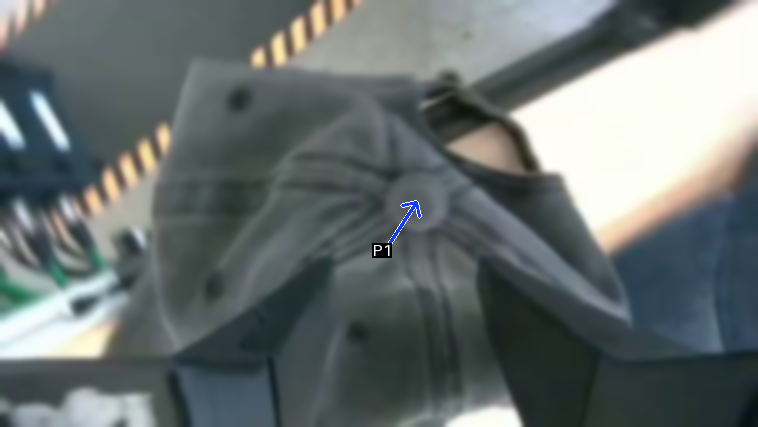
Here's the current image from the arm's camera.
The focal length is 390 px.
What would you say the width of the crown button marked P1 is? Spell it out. Two centimetres.
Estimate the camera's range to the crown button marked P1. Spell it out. Twelve centimetres.
